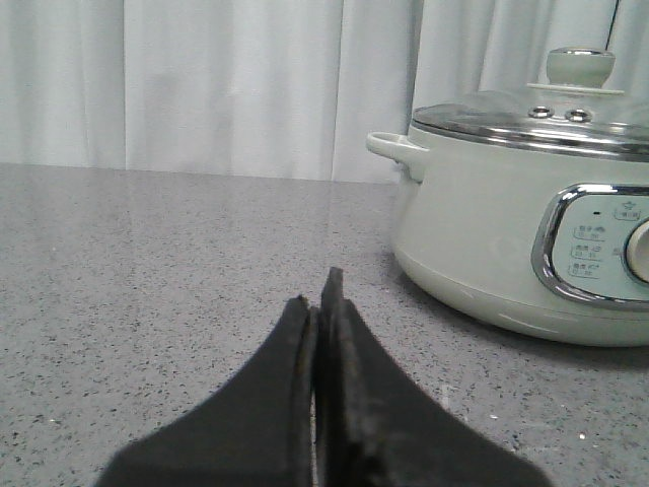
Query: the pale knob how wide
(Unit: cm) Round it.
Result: ~3 cm.
